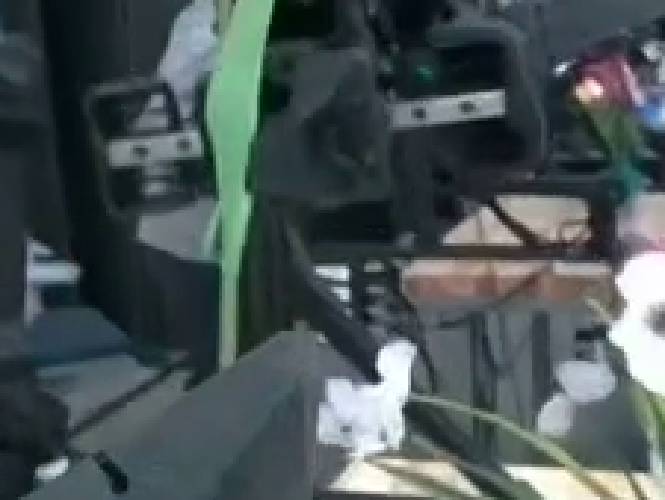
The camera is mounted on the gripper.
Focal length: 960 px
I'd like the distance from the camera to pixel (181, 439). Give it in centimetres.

8.0 cm

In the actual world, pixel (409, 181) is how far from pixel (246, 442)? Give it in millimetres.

319 mm

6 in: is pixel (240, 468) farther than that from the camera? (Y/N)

N

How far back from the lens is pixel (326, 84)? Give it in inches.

14.0 in

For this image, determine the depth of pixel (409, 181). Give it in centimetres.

39.3 cm

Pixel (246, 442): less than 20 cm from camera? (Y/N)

Y

